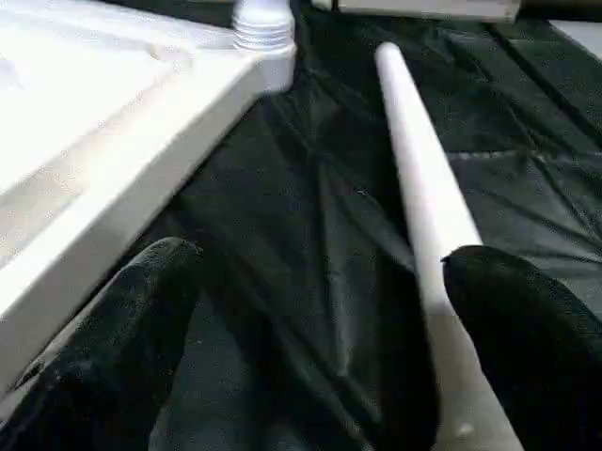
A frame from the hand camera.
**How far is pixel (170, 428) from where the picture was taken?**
6.1 inches

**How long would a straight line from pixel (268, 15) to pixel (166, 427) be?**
12.8 inches

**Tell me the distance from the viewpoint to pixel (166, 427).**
6.1 inches

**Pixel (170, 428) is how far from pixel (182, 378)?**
0.8 inches

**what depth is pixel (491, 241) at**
9.5 inches

